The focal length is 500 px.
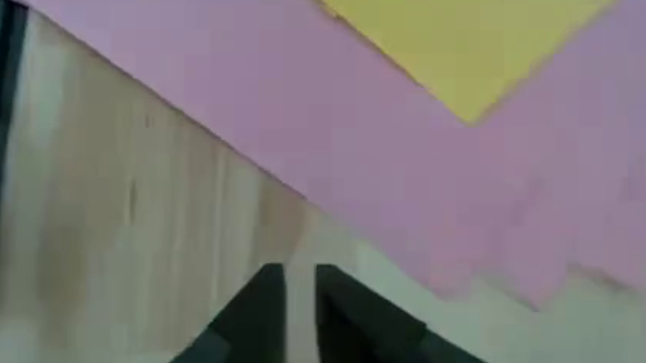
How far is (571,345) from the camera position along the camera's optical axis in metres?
0.163

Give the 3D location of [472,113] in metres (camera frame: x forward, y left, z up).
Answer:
(0.194, -0.054, 0.025)

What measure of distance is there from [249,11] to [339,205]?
0.099m

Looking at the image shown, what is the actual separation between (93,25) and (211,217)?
0.111 m

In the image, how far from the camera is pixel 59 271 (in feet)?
0.572

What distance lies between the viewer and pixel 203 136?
7.77 inches

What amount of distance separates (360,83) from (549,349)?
115 mm

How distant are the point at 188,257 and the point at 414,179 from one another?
3.41 inches

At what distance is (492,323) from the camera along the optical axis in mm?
166

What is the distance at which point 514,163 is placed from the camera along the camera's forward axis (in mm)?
187

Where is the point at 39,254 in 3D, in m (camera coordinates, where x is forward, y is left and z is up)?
(0.177, 0.108, -0.028)

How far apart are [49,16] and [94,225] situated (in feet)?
0.355

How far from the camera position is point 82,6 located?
222 mm

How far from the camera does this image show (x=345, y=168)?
189 mm

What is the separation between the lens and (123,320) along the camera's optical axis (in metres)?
0.168

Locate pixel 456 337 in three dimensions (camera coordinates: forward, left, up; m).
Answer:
(0.165, -0.042, -0.050)

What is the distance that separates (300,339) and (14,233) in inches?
4.65

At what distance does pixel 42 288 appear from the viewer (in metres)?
0.172

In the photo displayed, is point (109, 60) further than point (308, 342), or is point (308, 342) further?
point (109, 60)
